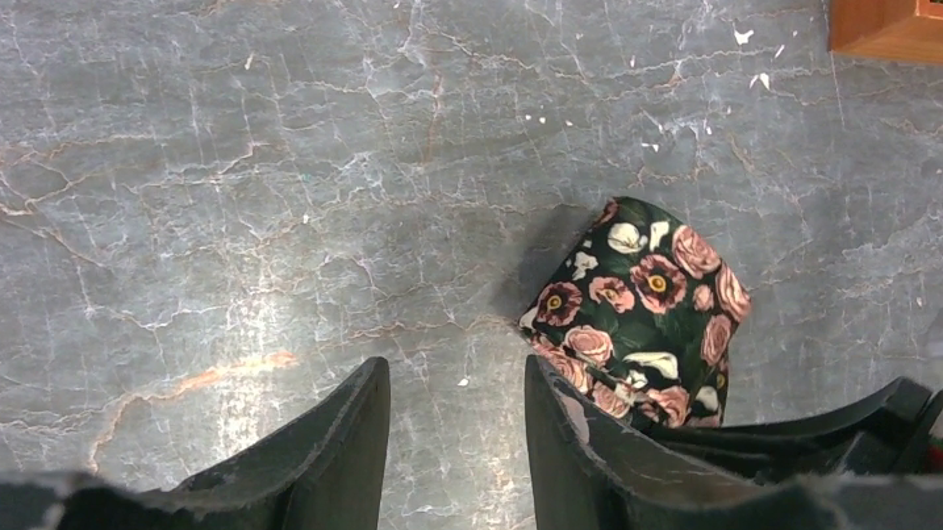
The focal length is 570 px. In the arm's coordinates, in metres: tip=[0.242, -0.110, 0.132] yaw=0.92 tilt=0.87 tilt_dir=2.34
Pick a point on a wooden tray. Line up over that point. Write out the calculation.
Wooden tray: at (889, 24)
Spot straight below the gripper: (410, 330)
Error right in the picture ~ 0.225 m
Error up in the picture ~ 0.145 m
Picture right, in the arm's axes = (cos(yaw), sin(yaw)) = (cos(0.92), sin(0.92)) = (0.606, 0.796)
Picture up, in the arm's axes = (-sin(yaw), cos(yaw)) = (-0.796, 0.606)
Move = error right * picture right + error up * picture up = 0.225 * (0.606, 0.796) + 0.145 * (-0.796, 0.606) = (0.021, 0.267) m
Target = tip + move = (0.242, -0.110) + (0.021, 0.267) = (0.263, 0.157) m
Distance to move = sqrt(0.021**2 + 0.267**2) = 0.268 m
Lined up to begin with (within 0.02 m)? 0.268 >= 0.02, so no
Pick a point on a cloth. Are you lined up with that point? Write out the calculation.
Cloth: at (641, 307)
Spot straight below the gripper: (410, 330)
Error right in the picture ~ 0.090 m
Error up in the picture ~ 0.012 m
Picture right, in the arm's axes = (cos(yaw), sin(yaw)) = (cos(0.92), sin(0.92)) = (0.606, 0.796)
Picture up, in the arm's axes = (-sin(yaw), cos(yaw)) = (-0.796, 0.606)
Move = error right * picture right + error up * picture up = 0.090 * (0.606, 0.796) + 0.012 * (-0.796, 0.606) = (0.045, 0.079) m
Target = tip + move = (0.242, -0.110) + (0.045, 0.079) = (0.287, -0.031) m
Distance to move = sqrt(0.045**2 + 0.079**2) = 0.091 m
Lined up (within 0.02 m)? 0.091 >= 0.02, so no
